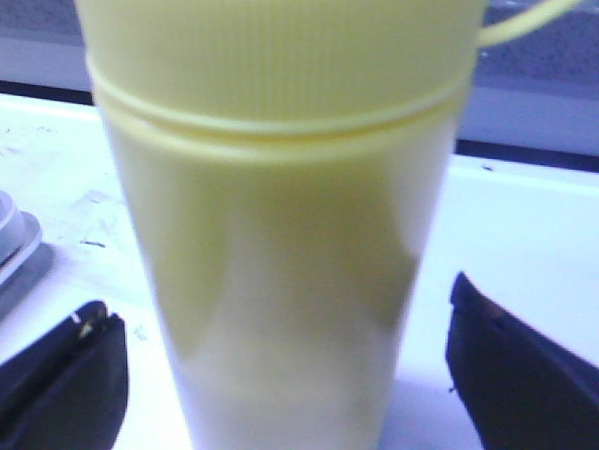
Question: how much the gripper must go left-right, up-down and front-back for touching the cup (centimetres)? Answer in JSON. Count right and up and forward as positive.
Answer: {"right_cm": -0.1, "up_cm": 5.7, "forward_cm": -1.8}

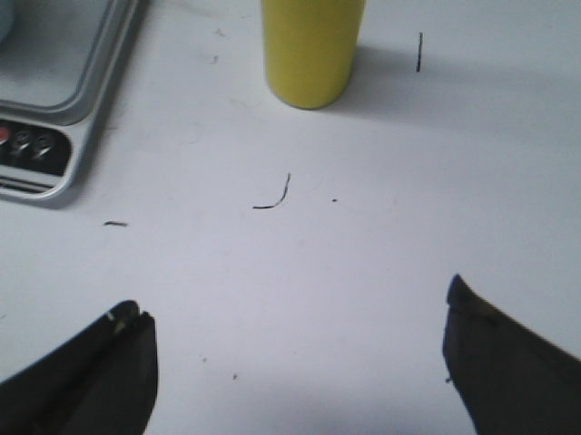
Question: how much the gripper must go left-right, up-down and front-back for touching the scale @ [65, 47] (centimetres)? Answer in JSON. Use signs: + is right and up and forward.
Answer: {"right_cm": -15.3, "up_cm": 6.5, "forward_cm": 22.0}

